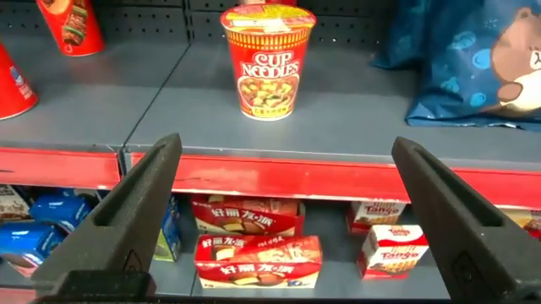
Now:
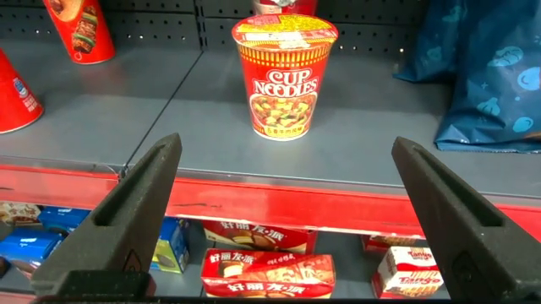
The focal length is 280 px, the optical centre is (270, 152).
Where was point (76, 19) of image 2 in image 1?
[66, 11]
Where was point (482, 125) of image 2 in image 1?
[445, 102]
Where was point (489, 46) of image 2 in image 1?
[448, 31]
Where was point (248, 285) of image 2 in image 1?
[240, 267]
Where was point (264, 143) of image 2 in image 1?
[252, 123]
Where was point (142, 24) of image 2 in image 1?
[130, 17]
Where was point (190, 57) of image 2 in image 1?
[178, 49]
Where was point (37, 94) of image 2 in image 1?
[31, 83]
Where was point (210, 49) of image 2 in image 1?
[197, 42]
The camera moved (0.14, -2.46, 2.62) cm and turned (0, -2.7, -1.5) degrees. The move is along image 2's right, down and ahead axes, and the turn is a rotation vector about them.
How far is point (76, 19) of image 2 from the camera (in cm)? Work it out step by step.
In image 1: (66, 11)
Lens distortion: small
Corrected for the turn = (66, 11) rotated by (0, 2.7, 1.5) degrees = (89, 11)
Disparity in x = 89 - 76 = 13 px
Pixels from centre = 89 - 270 = -181 px
Depth = (focal length · move right - pixels from centre · move ahead) / disparity = (280 · 0.14 - (-181) · 2.62) / 13 = (39.2 - (-474.22)) / 13 = 513.42 / 13 = 39.5 cm
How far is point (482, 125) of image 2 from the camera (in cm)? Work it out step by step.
In image 1: (445, 102)
Lens distortion: small
Corrected for the turn = (445, 102) rotated by (0, 2.7, 1.5) degrees = (465, 105)
Disparity in y = 105 - 125 = -20 px
Pixels from centre = 105 - 152 = -47 px
Depth = (focal length · move down - pixels from centre · move ahead) / disparity = (280 · (-2.46) - (-47) · 2.62) / (-20) = (-688.8 - (-123.14)) / (-20) = -565.66 / (-20) = 28.3 cm
